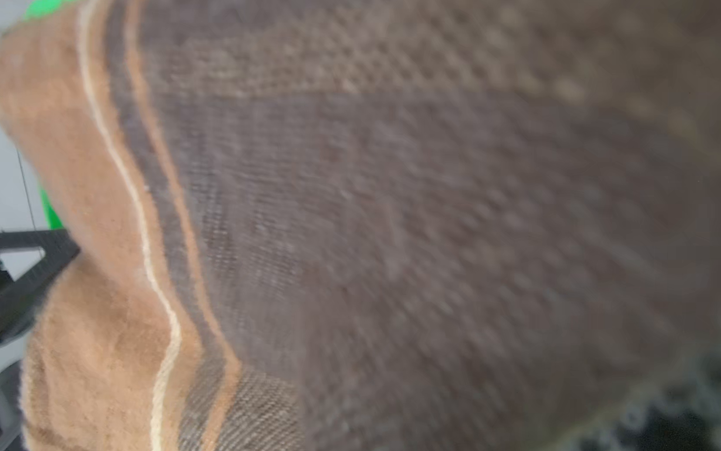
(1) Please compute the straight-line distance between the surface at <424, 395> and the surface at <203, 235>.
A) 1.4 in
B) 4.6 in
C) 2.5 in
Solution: C)
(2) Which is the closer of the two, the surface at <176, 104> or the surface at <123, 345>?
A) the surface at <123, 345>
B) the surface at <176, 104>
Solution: B)
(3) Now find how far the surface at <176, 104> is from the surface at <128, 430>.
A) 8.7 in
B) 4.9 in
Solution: B)
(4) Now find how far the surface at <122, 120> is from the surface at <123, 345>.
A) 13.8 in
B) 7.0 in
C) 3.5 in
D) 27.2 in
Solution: C)
